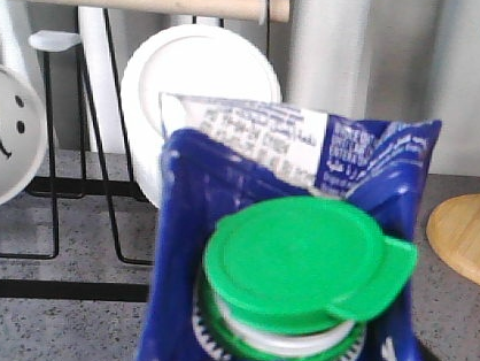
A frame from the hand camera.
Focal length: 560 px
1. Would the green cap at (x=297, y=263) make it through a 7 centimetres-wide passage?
Yes.
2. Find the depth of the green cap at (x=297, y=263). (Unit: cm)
8.6 centimetres.
